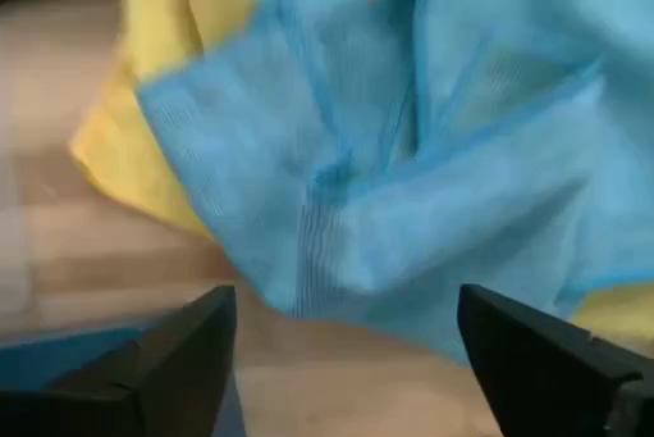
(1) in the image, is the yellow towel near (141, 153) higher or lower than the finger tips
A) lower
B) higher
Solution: B
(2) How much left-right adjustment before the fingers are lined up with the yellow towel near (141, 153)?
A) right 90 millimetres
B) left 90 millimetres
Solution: B
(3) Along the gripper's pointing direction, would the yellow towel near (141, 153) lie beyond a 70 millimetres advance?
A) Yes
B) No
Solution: A
